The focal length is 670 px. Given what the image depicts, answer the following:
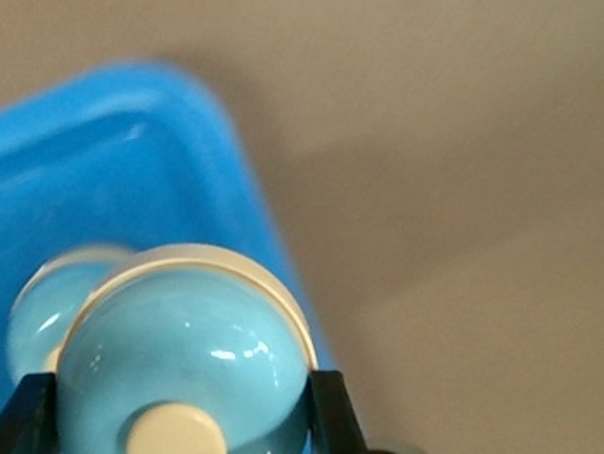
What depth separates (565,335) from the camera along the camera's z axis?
11.33 inches

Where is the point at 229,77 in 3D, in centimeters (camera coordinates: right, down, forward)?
(-2.8, -5.8, 25.2)

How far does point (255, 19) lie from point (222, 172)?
64 mm

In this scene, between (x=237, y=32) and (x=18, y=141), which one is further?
(x=237, y=32)

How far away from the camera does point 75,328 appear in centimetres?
14.4

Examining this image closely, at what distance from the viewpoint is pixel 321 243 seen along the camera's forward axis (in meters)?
0.270

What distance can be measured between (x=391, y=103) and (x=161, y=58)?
9.0cm

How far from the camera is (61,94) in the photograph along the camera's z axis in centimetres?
21.7

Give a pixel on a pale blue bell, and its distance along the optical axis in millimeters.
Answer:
(173,415), 130 millimeters

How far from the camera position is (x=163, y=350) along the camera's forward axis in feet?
0.439

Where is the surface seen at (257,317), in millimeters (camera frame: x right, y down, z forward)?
(-10, 19, 143)

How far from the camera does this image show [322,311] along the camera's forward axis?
27.6cm

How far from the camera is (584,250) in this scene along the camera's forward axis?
28.1 centimetres

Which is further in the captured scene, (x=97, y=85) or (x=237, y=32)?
(x=237, y=32)

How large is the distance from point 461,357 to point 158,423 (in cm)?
18.1

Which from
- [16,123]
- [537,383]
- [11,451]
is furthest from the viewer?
[537,383]

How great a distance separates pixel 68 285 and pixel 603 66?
21.9 cm

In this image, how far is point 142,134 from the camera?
0.253m
